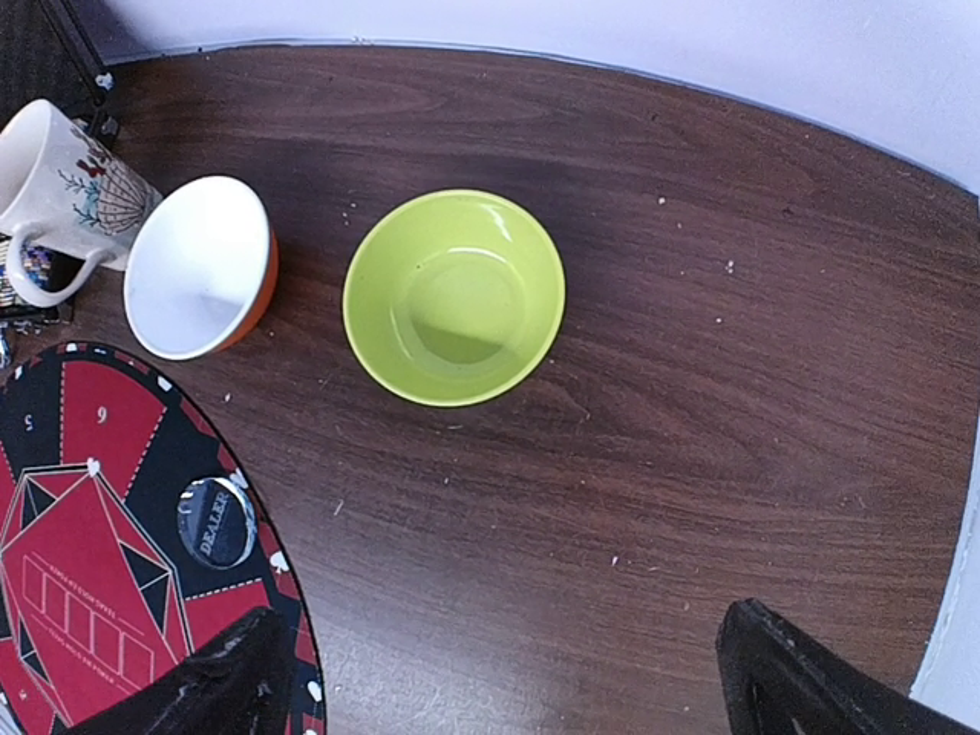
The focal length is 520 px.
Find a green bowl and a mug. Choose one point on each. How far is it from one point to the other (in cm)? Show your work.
Green bowl: at (454, 290), depth ≈ 29.7 cm
Mug: at (72, 199), depth ≈ 24.7 cm
Offset in the image plane ≈ 25.8 cm
Depth offset = 29.7 − 24.7 = 5.0 cm
Distance = √(offset in the image plane² + depth offset²) = √(25.8² + 5.0²) = 26.3 cm
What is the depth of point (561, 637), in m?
0.27
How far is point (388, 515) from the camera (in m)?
0.29
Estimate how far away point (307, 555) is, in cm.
29.6
